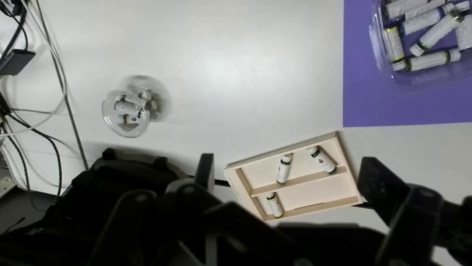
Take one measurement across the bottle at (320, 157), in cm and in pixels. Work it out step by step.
Actual span ≈ 7.7 cm
Edge pixels: (310, 147), (334, 171)
Span in pixels = √((334 - 310)² + (171 - 147)²) = 34 px
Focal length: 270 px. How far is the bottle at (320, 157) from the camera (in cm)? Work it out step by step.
Distance from the camera = focal length × actual span / span in pixels = 270 × 7.7 / 34 = 61.1 cm
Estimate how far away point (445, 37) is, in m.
0.456
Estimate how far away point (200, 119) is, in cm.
66.2
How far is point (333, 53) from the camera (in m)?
0.522
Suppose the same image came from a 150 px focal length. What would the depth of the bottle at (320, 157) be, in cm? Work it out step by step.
Distance from the camera = focal length × actual span / span in pixels = 150 × 7.7 / 34 = 34.0 cm
